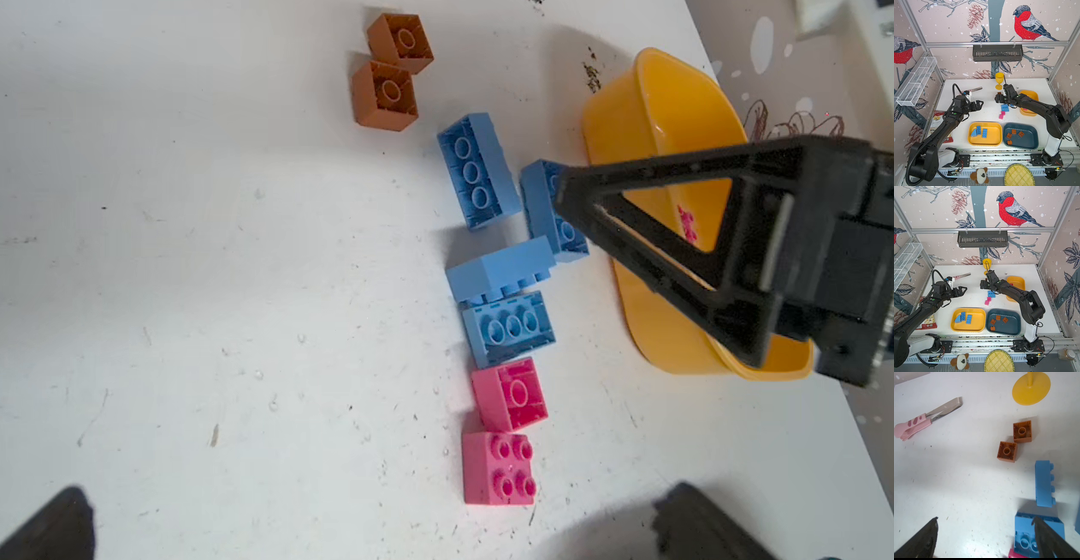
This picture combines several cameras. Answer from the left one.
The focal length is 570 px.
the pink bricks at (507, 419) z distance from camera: 0.325 m.
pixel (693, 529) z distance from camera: 0.097 m.
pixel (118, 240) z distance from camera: 0.232 m.
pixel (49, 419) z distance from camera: 0.205 m.
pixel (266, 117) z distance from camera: 0.293 m.
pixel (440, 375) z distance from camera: 0.332 m.
